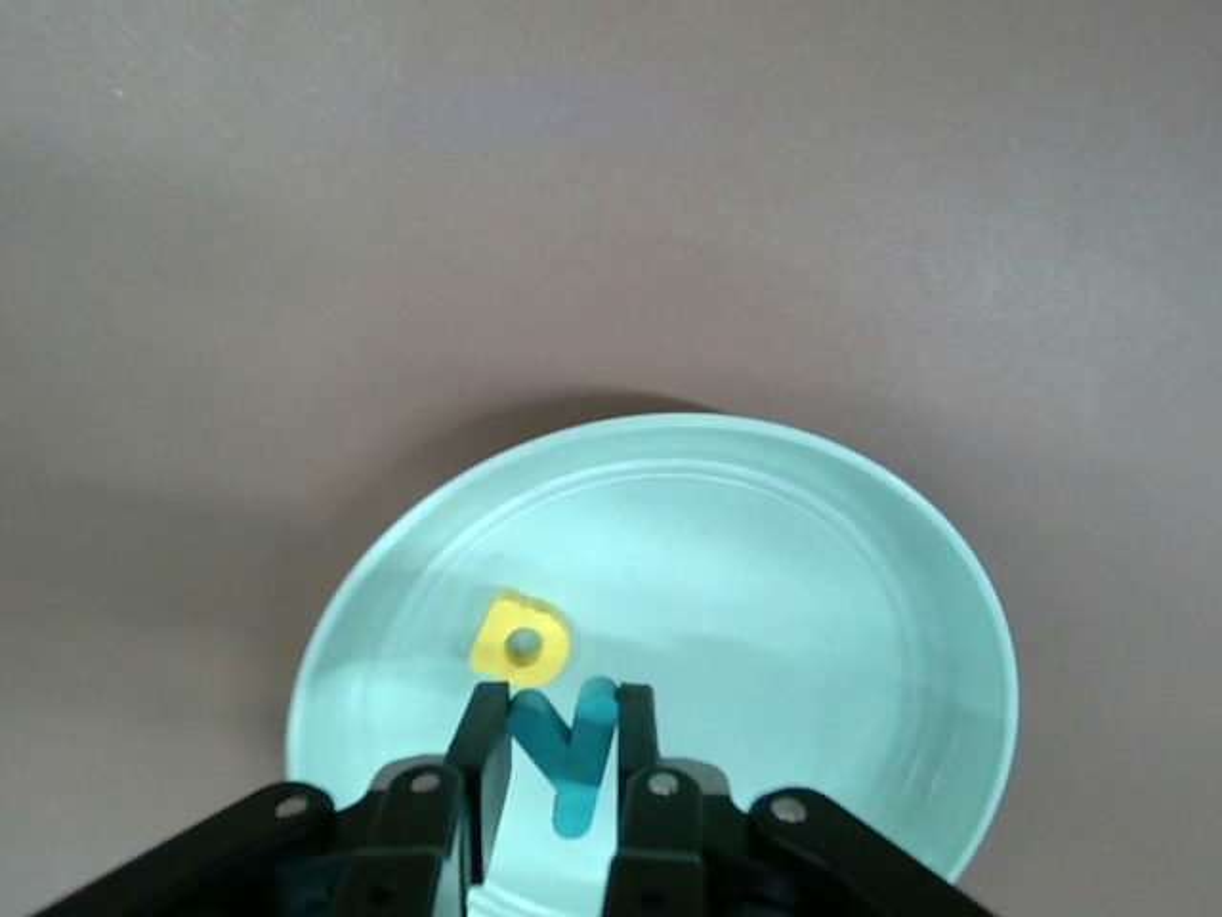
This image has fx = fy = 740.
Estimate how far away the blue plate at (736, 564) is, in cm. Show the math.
True span ≈ 17.7 cm
Edge pixels: (341, 587), (1014, 668)
Span in pixels = sqrt((1014 - 341)^2 + (668 - 587)^2) = 678 px
Distance = focal length * true span / span in pixels = 740 * 17.7 / 678 = 19.3 cm
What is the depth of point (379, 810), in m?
0.112
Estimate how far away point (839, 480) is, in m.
0.186
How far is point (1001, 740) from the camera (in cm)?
20.5
